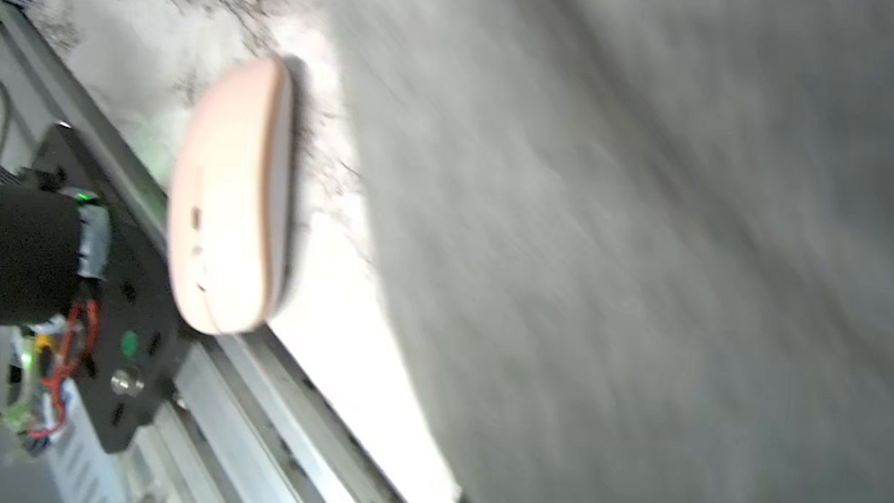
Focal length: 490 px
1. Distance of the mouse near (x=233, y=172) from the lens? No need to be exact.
Approx. 20 cm.
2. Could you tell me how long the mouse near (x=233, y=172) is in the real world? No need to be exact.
Approx. 11 cm.
